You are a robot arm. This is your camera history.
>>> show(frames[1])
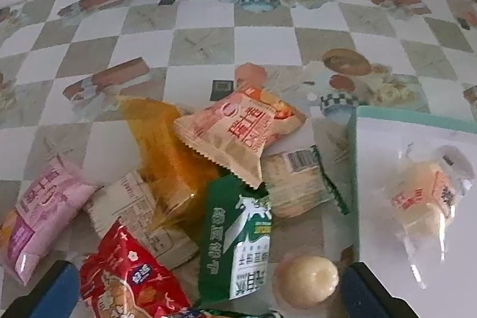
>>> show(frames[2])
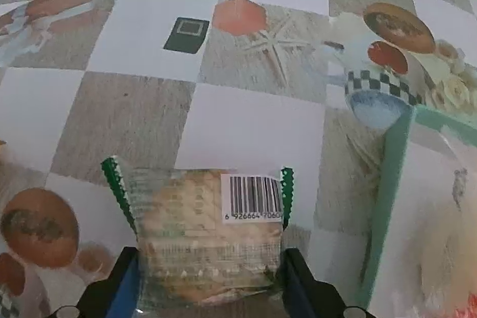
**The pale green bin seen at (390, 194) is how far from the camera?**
about 4.3 in

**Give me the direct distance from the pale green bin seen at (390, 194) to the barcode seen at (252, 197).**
about 2.2 in

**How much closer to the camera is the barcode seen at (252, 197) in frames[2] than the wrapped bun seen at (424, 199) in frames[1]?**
2.3 in

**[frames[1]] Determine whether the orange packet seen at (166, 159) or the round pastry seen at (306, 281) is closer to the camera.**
the round pastry

